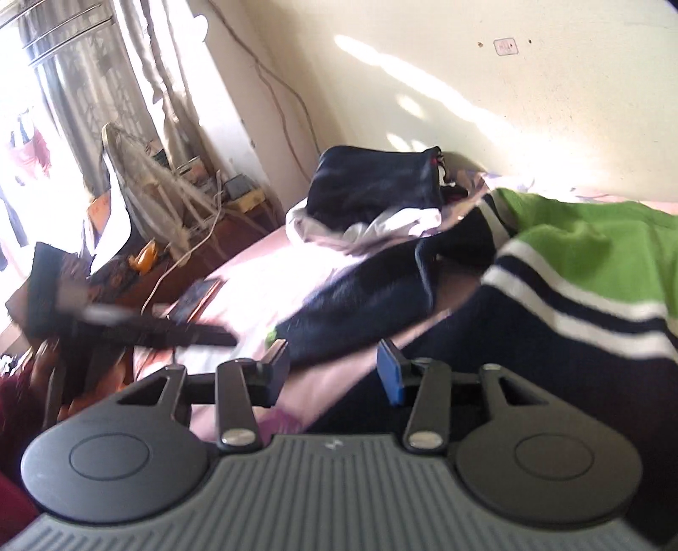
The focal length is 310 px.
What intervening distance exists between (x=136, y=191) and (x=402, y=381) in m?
0.679

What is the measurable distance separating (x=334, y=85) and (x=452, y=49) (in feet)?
0.825

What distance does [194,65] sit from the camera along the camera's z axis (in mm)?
553

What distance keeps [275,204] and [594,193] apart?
0.615m

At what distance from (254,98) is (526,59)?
0.530 metres

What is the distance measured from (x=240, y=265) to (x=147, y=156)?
390 millimetres

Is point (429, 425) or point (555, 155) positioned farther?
point (555, 155)

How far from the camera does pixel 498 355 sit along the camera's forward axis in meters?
0.159

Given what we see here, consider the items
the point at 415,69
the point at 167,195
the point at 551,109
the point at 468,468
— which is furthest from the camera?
the point at 167,195

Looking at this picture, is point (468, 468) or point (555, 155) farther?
point (555, 155)

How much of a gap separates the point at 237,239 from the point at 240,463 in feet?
2.186

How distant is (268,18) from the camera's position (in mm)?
462

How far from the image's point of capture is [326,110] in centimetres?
55.2

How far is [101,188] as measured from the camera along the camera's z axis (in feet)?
4.110

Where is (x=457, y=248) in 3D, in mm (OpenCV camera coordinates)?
(102, -23, 246)

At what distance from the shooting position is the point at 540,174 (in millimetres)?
318

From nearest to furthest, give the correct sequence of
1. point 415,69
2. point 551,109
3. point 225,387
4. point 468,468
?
1. point 468,468
2. point 225,387
3. point 551,109
4. point 415,69

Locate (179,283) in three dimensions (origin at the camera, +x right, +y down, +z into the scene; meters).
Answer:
(-0.330, 0.015, 0.612)

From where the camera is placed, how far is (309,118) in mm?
604

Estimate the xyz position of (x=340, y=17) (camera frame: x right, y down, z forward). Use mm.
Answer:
(10, -405, 366)

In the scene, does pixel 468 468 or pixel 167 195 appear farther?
pixel 167 195

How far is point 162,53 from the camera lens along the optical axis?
2.057 ft

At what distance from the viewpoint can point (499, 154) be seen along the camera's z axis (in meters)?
0.350
